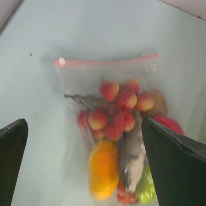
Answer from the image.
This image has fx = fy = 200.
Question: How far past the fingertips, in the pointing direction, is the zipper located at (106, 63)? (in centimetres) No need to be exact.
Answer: Roughly 31 centimetres ahead of the tips.

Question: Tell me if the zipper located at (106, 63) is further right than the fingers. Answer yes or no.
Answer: Yes.

